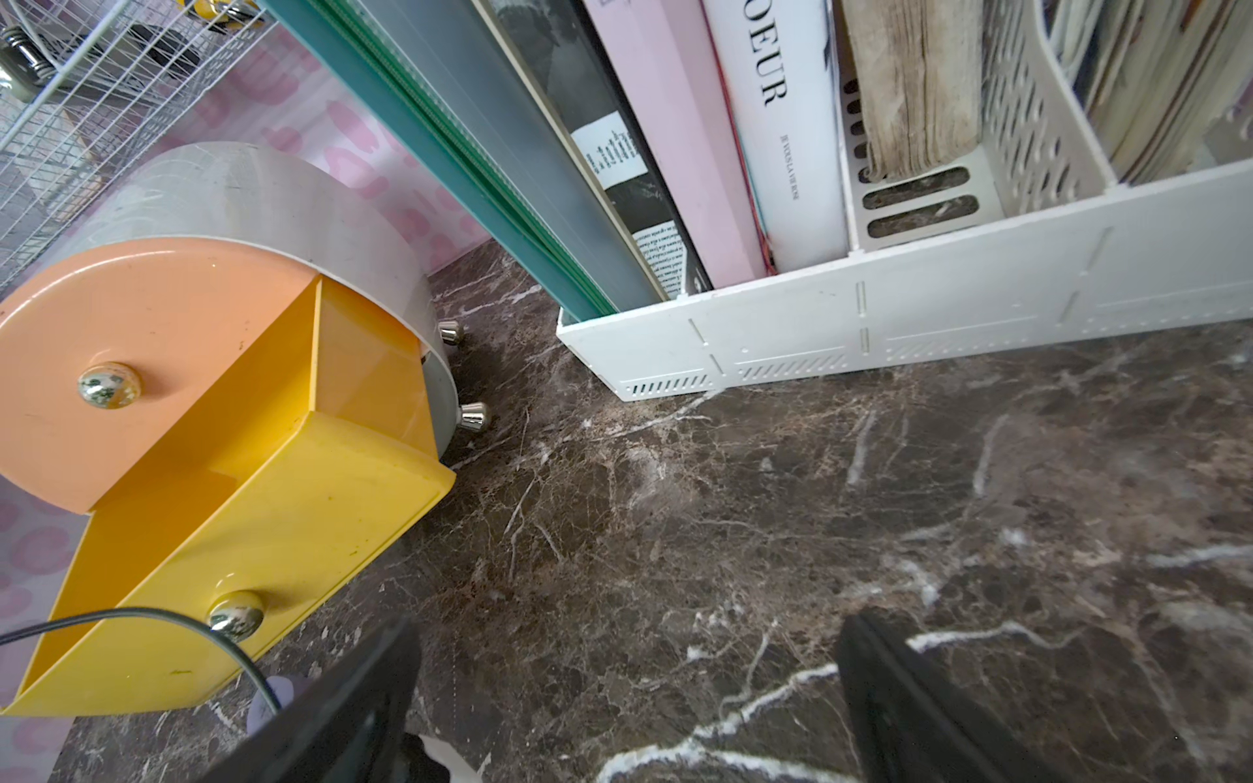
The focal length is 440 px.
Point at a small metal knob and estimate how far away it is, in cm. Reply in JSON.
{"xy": [237, 613], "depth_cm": 21.3}
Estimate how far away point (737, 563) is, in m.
0.246
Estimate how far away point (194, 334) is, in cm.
23.9
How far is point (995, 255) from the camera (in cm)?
17.6
